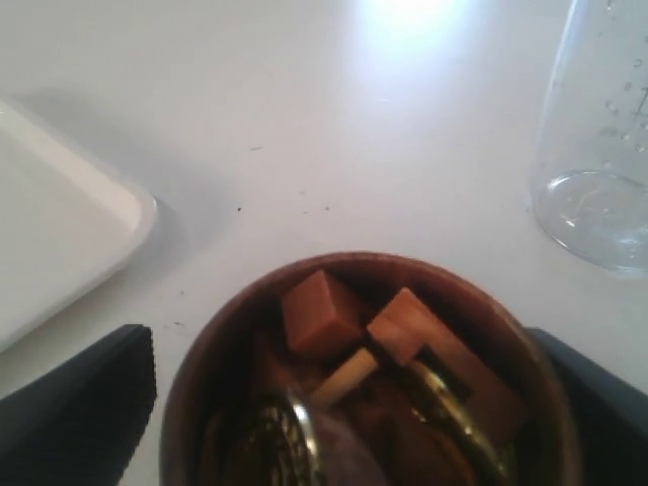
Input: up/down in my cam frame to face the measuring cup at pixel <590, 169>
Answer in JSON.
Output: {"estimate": "up"}
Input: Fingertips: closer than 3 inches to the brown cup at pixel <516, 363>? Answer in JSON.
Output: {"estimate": true}
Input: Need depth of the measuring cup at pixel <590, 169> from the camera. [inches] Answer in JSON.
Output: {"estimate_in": 7.5}
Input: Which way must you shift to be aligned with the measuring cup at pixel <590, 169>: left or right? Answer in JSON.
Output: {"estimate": "right"}
